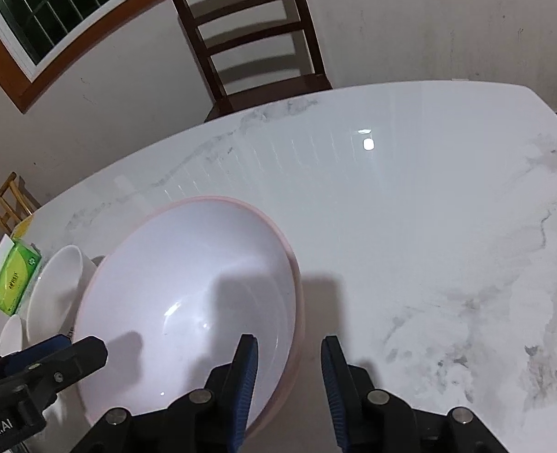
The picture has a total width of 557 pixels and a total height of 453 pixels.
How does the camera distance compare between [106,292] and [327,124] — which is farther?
[327,124]

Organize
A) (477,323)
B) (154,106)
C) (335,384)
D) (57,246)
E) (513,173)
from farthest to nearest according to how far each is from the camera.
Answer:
1. (154,106)
2. (57,246)
3. (513,173)
4. (477,323)
5. (335,384)

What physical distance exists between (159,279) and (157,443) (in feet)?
0.470

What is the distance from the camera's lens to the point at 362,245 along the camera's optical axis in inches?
8.25

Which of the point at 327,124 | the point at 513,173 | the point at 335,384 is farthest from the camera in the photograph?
the point at 327,124

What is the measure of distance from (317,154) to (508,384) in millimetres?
267

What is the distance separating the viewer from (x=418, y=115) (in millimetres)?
288

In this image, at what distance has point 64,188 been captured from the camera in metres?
1.156

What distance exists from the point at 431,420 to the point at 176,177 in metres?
0.360

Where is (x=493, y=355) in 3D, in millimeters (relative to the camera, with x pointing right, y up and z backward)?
(140, -78, -130)

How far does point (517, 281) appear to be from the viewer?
0.150m

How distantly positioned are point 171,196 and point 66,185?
127.8 cm

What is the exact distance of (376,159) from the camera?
26.1cm

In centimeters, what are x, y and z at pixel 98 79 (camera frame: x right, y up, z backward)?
(-66.7, 57.9, -80.0)

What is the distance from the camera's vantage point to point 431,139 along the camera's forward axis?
0.258 metres

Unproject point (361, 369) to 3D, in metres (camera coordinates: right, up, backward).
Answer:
(0.029, -0.050, -0.087)

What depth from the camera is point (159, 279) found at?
18.9 centimetres

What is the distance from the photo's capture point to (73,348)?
0.362ft

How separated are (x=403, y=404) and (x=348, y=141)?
270 millimetres

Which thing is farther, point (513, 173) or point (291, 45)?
point (291, 45)

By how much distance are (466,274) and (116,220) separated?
1.319 feet

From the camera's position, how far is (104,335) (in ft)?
0.509

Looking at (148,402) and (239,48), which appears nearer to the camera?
(148,402)
